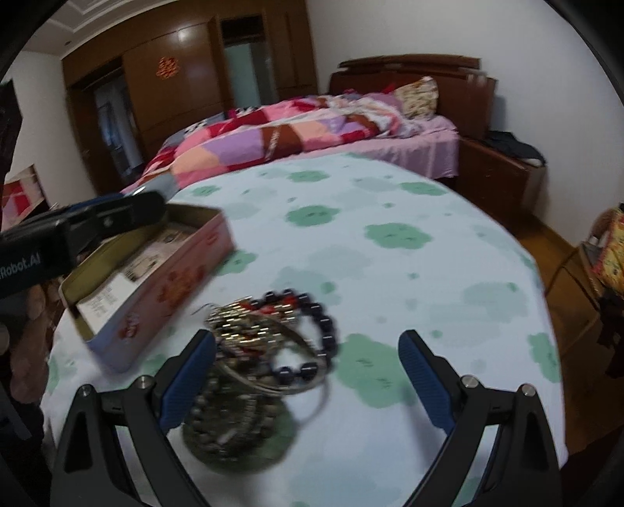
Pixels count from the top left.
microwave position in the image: no microwave in view
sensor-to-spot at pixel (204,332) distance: 10cm
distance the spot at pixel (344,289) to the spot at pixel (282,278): 6cm
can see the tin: YES
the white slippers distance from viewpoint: white slippers not visible
